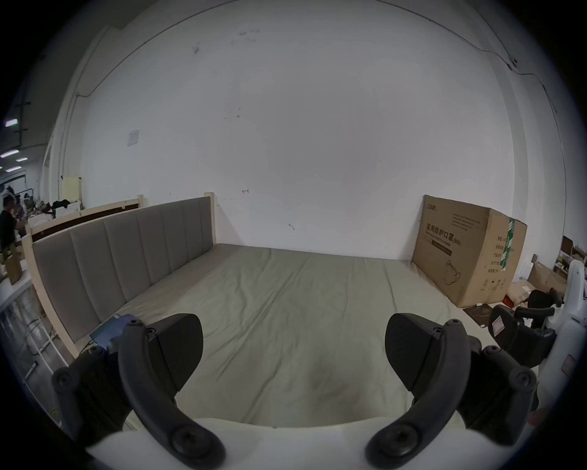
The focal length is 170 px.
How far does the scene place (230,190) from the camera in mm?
1145

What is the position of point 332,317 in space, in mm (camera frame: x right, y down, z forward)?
(137, 294, 571)

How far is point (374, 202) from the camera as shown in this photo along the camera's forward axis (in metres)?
1.05

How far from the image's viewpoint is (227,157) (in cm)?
108.1

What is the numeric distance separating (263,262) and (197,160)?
2.988 feet

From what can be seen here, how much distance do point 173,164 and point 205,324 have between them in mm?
1298

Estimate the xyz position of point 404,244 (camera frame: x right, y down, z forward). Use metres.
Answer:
(0.808, 0.067, 1.103)

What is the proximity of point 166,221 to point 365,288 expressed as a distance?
3.367ft

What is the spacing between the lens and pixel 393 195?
40.26 inches

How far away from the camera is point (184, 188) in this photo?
46.35 inches

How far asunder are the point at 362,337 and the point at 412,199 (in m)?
0.99

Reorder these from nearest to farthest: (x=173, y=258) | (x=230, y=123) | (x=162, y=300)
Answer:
(x=162, y=300), (x=173, y=258), (x=230, y=123)

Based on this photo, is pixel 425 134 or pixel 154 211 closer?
pixel 154 211

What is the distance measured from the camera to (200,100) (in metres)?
0.96

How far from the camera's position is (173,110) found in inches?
39.21

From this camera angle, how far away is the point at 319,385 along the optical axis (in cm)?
31.8

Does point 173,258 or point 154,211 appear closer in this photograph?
point 154,211

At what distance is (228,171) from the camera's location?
1110 mm

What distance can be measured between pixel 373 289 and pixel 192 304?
2.595ft

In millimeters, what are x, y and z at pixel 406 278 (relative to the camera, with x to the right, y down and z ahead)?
(646, 246, 846)

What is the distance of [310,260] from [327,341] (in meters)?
0.61

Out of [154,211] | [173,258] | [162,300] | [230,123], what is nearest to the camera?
[162,300]

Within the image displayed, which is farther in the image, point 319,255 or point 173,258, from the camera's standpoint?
point 319,255
